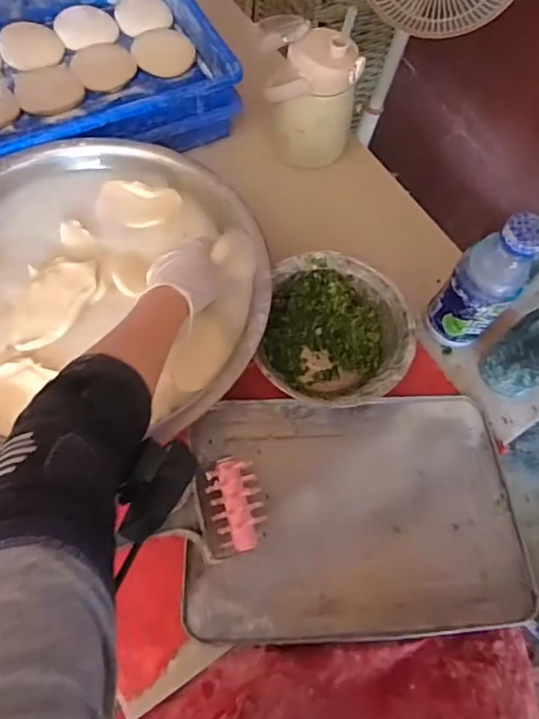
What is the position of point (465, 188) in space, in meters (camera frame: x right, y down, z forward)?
(0.520, -0.459, 1.398)

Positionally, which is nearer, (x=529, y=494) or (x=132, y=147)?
(x=132, y=147)

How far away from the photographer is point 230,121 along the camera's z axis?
2.475 ft

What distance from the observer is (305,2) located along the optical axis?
1134mm

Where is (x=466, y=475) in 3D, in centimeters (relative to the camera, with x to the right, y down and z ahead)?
(21.8, 12.3, 62.6)

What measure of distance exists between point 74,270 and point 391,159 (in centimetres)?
120.2

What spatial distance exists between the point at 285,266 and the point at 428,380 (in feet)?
0.738

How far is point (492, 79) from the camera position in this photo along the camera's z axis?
118.3cm

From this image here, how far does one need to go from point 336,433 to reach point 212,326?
18.9cm

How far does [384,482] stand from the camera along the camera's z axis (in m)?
0.627

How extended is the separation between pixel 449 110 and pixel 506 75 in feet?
0.597

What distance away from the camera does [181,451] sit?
0.406 meters

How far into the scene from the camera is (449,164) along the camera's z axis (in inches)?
55.36

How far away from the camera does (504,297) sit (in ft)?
1.852

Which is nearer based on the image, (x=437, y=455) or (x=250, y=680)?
(x=250, y=680)

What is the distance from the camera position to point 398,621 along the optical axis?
566 mm

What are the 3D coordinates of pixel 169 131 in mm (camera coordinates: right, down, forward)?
(-136, -312, 711)

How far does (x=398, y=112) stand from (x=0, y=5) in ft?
3.400

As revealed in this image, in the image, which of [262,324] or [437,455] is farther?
[437,455]

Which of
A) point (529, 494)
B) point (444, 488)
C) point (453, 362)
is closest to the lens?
point (444, 488)

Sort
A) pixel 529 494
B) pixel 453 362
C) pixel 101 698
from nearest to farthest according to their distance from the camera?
pixel 101 698 → pixel 453 362 → pixel 529 494

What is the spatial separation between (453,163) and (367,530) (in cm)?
111.8

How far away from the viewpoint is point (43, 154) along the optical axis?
620 millimetres
